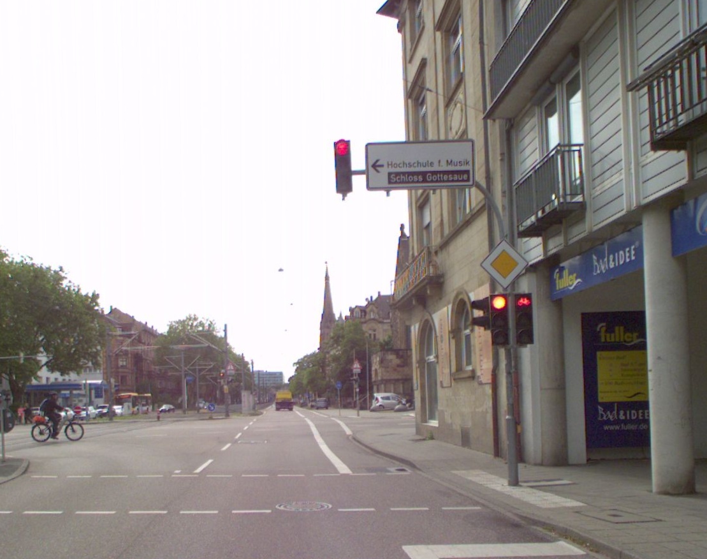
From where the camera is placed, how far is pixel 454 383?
17.0 meters

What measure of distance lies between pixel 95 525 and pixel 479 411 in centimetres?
1040

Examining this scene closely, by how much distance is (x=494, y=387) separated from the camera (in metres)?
13.8

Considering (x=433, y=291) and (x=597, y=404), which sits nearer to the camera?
(x=597, y=404)

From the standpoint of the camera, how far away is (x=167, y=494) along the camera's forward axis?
29.0 feet

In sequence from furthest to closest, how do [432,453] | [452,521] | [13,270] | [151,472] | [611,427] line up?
[13,270] → [432,453] → [611,427] → [151,472] → [452,521]

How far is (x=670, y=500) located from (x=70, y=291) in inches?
2840

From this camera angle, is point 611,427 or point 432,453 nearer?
point 611,427

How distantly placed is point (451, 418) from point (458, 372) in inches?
66.2

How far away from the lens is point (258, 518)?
7.15 meters

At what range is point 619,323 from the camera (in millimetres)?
13083

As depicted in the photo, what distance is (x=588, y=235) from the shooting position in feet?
38.2

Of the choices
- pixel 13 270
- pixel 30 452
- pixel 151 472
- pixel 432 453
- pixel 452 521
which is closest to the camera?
pixel 452 521

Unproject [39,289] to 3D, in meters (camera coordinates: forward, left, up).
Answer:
(64.39, 34.47, -0.87)

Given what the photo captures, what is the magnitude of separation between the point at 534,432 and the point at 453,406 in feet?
15.7

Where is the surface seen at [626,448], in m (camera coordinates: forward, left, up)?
(13.01, -5.46, -3.44)

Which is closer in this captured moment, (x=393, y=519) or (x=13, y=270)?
(x=393, y=519)

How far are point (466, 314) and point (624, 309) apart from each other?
15.6 ft

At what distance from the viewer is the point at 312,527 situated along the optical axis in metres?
6.67

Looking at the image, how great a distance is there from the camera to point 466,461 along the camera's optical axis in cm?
1302

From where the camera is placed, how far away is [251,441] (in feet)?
71.6

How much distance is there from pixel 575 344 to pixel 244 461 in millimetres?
7813

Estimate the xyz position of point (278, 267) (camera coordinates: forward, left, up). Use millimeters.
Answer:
(37578, 4685, 600)
